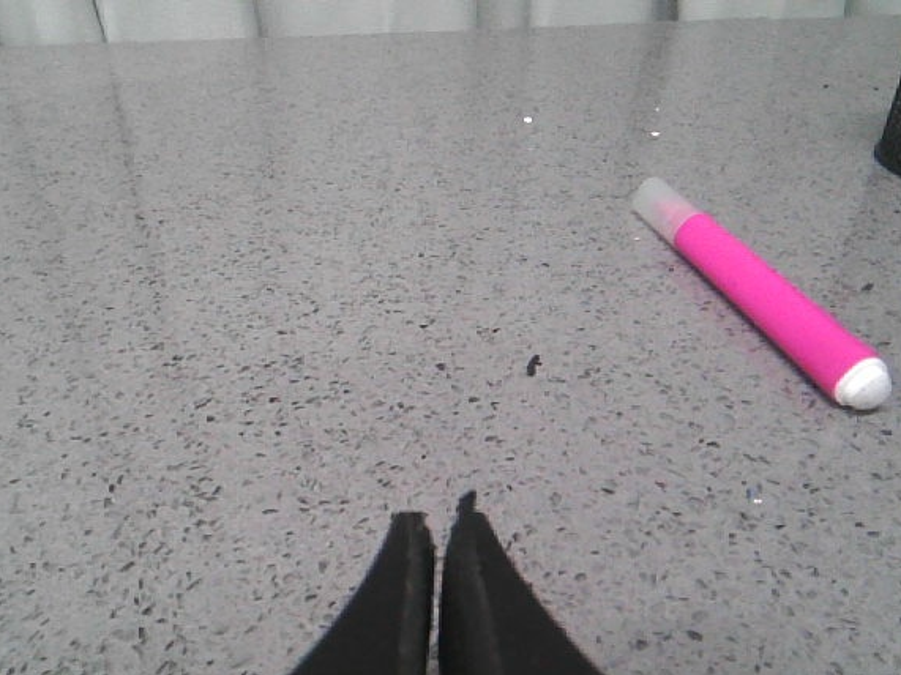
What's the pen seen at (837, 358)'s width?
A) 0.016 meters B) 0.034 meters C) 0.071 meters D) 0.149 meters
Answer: A
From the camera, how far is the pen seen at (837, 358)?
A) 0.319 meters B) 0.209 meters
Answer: B
